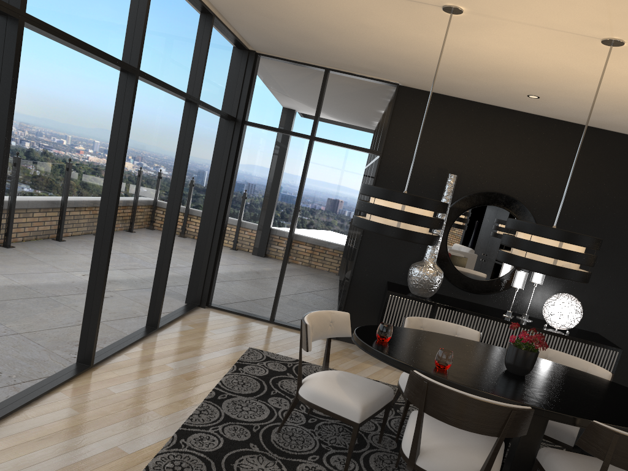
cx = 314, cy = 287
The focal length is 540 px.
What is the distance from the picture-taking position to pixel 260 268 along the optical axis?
5.94m

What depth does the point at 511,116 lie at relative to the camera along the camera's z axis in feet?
17.6

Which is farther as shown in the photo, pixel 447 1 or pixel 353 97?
pixel 353 97

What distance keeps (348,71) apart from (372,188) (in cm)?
281

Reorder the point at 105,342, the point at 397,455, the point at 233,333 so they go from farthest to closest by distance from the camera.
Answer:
1. the point at 233,333
2. the point at 105,342
3. the point at 397,455

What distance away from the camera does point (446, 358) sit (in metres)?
3.03

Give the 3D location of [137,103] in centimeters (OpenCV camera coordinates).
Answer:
(-118, -123, 363)

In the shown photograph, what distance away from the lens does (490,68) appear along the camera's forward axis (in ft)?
13.5

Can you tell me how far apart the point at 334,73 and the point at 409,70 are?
39.5 inches

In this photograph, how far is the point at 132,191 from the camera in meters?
3.88

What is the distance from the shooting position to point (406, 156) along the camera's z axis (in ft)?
18.2

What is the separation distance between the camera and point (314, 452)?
3359 mm

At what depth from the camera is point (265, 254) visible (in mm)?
5903

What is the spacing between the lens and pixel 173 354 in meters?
4.45

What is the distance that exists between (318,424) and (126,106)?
8.07 ft

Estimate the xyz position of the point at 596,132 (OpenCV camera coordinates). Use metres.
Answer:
(2.76, -1.52, 5.29)

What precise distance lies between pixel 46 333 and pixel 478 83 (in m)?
3.89

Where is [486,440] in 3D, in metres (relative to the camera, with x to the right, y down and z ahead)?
(0.97, 0.87, 3.06)

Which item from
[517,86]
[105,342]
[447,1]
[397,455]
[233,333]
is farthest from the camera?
[233,333]

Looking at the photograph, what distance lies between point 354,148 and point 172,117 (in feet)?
6.63

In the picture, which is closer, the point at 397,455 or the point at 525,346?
the point at 525,346

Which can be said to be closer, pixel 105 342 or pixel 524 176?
pixel 105 342

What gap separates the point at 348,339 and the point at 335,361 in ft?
2.46
